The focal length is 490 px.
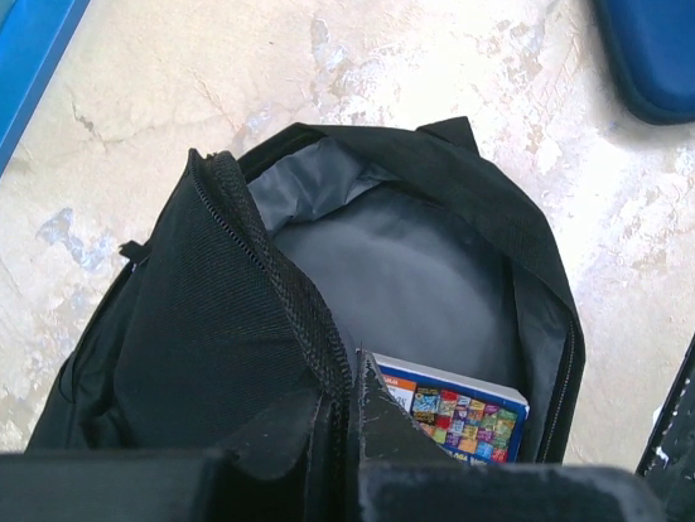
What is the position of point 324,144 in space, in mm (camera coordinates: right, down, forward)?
(-13, -69, 296)

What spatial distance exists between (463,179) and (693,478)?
0.253 m

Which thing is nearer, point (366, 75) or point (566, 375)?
point (566, 375)

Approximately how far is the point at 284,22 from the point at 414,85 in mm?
110

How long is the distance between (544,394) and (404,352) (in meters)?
0.090

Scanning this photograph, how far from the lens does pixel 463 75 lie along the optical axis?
0.356 metres

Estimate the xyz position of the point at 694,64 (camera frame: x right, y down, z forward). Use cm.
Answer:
(21.7, -12.3, 29.7)

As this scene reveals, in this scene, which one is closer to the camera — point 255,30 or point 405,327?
point 405,327

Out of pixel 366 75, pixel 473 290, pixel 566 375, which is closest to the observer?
pixel 566 375

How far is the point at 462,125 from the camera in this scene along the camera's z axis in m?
0.350

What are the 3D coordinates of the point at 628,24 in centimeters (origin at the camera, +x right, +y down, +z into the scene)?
(18.4, -15.5, 31.4)

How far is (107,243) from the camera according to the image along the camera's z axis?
379 millimetres

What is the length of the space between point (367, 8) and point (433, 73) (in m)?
0.071

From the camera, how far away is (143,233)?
37.5cm

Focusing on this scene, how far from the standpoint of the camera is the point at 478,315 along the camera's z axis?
31.5 centimetres

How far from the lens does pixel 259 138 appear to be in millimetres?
371

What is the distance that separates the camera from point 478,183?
0.919 feet

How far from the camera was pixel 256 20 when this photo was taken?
0.379 metres

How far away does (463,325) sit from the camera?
0.316 meters

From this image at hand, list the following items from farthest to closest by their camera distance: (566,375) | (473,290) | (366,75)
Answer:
(366,75)
(473,290)
(566,375)

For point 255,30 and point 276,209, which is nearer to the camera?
point 276,209

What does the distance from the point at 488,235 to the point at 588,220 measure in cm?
10.9

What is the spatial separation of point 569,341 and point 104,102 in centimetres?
37.4
